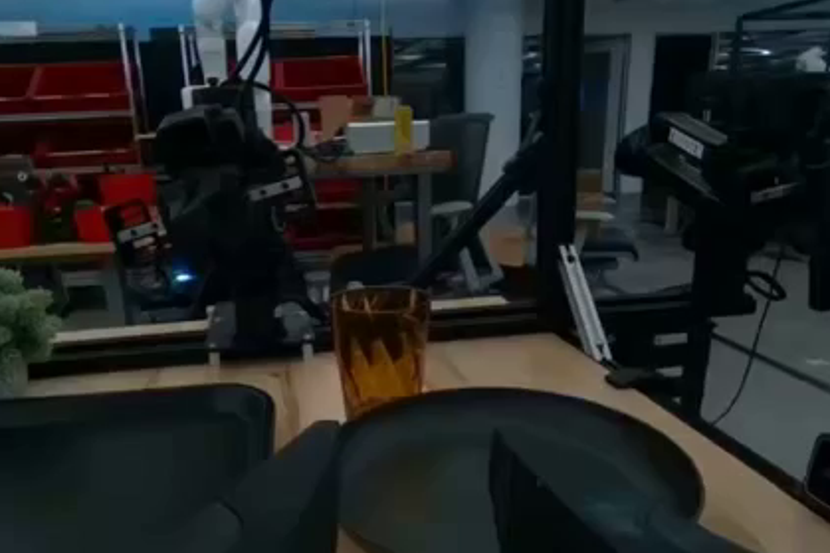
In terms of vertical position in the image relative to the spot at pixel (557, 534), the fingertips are further up.
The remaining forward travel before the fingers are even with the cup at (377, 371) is 40.0 cm.
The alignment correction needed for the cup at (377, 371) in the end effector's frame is 0.4 cm left and 14.7 cm down.
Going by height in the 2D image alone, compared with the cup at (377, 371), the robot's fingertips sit lower.
